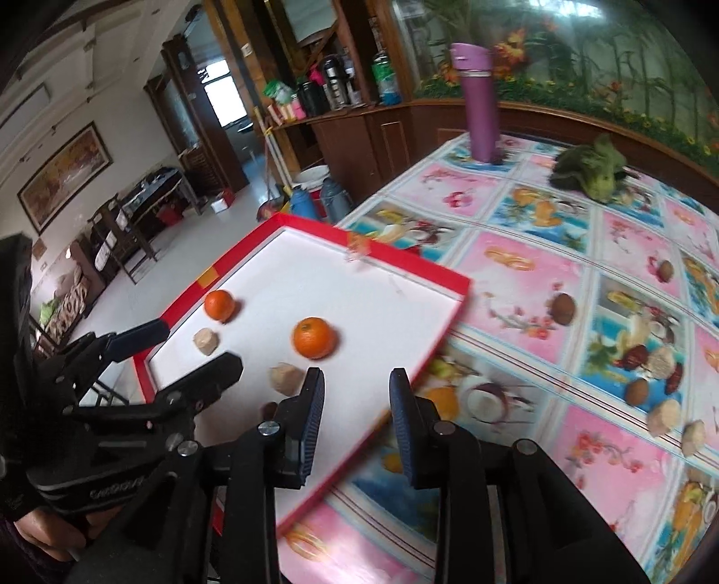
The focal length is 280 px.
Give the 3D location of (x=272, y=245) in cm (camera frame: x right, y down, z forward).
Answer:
(-10.6, -7.5, 33.8)

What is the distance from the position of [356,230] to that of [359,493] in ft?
0.904

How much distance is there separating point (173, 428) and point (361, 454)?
12.3 cm

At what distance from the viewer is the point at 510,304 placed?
212 mm

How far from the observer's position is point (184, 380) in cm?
10.6

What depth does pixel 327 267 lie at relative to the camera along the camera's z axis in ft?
0.943

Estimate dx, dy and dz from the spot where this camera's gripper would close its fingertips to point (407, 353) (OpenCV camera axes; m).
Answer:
(0.037, 0.001, 0.075)

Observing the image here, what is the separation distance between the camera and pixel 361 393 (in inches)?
7.46

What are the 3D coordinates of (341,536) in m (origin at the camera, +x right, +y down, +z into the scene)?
(-0.009, 0.145, 0.127)

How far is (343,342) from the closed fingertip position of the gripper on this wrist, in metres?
0.094

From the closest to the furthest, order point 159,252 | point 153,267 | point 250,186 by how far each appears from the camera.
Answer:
point 153,267 < point 159,252 < point 250,186

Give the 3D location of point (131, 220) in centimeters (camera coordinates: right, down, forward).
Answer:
(-262.2, -97.6, 233.4)

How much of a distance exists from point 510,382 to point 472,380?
28 mm

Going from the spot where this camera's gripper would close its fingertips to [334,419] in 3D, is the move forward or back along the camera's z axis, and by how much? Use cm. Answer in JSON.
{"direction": "forward", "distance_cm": 5.1}

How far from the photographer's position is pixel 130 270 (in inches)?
104.58

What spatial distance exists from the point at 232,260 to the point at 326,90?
1.587 metres

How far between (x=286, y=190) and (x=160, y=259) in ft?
5.730

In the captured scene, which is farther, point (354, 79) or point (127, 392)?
point (127, 392)

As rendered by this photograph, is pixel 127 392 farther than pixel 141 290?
No

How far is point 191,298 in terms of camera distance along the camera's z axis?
0.287 metres

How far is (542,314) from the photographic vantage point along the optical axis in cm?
19.6

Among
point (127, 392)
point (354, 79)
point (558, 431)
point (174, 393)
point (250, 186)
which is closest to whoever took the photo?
point (174, 393)

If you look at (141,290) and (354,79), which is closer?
(354,79)

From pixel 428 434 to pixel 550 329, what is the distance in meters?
0.174

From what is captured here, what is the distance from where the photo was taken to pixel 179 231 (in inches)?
115.33

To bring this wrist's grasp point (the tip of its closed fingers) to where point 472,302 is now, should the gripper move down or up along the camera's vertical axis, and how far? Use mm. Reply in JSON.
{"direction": "up", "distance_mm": 38}

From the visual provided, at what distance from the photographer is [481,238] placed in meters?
0.275
